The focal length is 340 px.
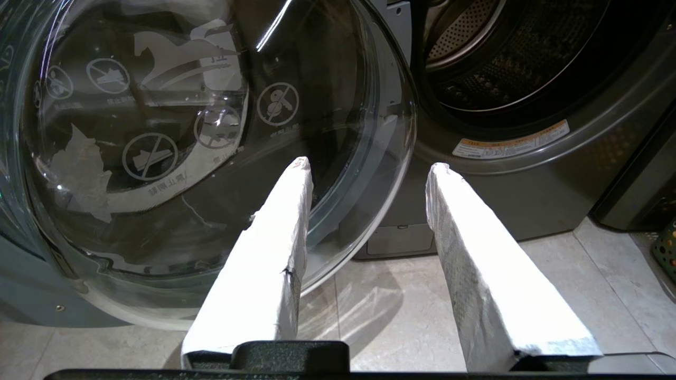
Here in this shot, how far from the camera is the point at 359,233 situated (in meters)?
0.41

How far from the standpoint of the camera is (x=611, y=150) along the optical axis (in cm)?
73.7

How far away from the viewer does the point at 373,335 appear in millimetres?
804

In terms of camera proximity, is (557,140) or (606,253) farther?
(606,253)

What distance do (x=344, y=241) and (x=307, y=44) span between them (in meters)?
0.23

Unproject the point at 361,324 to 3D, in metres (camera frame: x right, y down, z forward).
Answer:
(0.056, 0.312, 0.822)

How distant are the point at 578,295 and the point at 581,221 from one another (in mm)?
208

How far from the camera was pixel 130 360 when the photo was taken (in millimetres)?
778

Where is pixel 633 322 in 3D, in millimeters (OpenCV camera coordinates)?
(684, 296, 785)

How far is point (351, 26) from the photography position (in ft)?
1.28

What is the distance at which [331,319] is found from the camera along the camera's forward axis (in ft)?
2.73

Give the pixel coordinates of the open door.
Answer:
(211, 132)

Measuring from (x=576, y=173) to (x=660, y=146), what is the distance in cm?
18.8

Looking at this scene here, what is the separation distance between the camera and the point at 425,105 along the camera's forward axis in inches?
24.07

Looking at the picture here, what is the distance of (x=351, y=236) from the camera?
41.5cm

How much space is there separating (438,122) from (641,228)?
746 millimetres

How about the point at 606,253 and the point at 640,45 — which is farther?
the point at 606,253
